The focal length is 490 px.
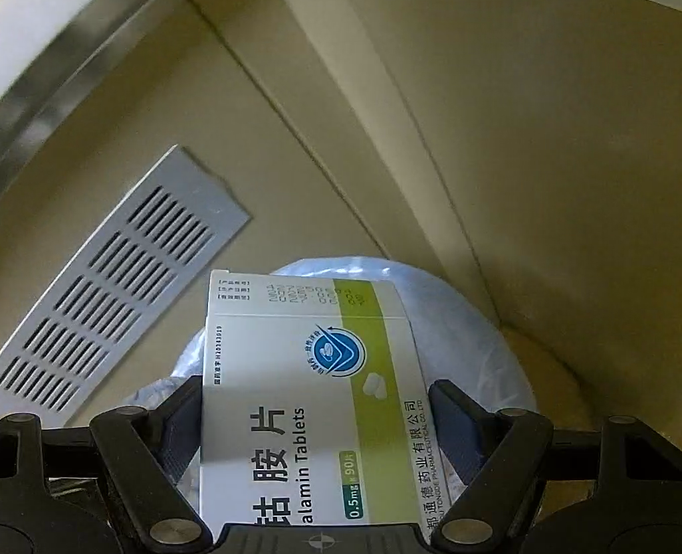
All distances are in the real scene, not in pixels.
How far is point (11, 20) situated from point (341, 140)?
0.769 feet

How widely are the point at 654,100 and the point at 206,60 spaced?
0.229 meters

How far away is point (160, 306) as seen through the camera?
0.328 meters

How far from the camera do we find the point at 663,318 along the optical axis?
0.197 meters

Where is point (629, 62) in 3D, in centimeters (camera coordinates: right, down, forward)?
(7.7, -5.6, 10.7)

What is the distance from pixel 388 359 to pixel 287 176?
0.218 meters

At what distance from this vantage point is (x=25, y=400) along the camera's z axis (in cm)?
29.5

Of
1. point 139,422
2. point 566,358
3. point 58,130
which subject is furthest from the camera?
point 566,358

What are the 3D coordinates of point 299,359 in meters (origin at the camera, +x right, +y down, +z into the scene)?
(-0.012, 0.023, 0.139)

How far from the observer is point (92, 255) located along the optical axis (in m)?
0.276

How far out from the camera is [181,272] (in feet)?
1.060

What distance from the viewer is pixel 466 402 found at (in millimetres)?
118

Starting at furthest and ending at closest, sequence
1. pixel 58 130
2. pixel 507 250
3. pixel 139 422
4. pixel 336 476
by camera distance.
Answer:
pixel 507 250 > pixel 58 130 > pixel 336 476 > pixel 139 422

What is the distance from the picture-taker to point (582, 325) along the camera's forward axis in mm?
301

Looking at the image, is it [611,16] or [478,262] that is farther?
[478,262]

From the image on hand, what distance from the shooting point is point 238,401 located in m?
0.128

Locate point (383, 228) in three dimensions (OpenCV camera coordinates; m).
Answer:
(0.036, -0.041, 0.420)

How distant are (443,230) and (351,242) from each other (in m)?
0.076

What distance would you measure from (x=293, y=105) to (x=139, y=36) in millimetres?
112

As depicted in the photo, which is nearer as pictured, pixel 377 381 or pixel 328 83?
pixel 377 381

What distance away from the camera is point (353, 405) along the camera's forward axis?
0.432 ft

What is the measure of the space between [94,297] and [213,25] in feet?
0.601

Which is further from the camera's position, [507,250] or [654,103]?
[507,250]
